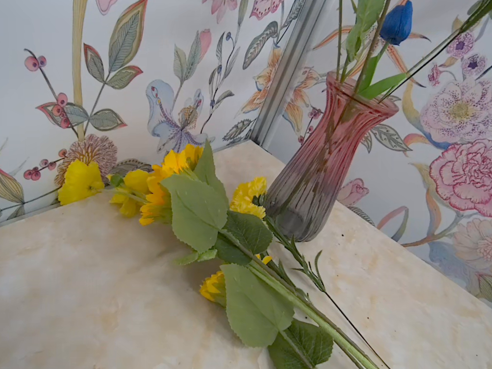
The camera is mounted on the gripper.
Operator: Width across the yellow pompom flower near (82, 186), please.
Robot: 1.9 inches
